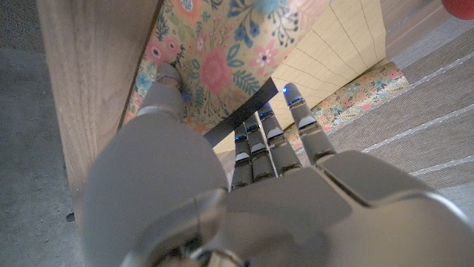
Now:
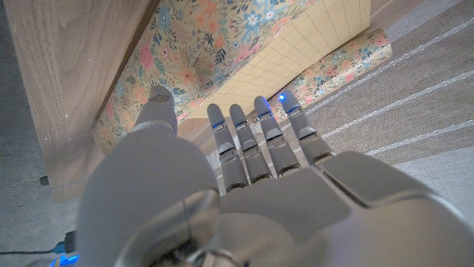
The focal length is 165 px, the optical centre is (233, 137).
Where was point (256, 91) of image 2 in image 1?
hidden
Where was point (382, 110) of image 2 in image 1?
[404, 136]
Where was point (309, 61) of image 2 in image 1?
[324, 92]
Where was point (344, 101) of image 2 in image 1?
[361, 127]
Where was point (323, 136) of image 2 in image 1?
hidden
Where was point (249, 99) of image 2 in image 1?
hidden
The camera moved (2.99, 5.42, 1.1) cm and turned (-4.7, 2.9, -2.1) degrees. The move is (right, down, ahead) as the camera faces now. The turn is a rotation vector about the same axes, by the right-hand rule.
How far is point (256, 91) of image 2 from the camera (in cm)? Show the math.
Match in image 1: hidden, so can't triangulate
Depth by eye ≈ 51.1 cm
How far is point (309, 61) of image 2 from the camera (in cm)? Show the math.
Match in image 1: (324, 92)
Lens distortion: small, but non-square pixels can throw off triangulation
Depth by eye ≈ 48.3 cm
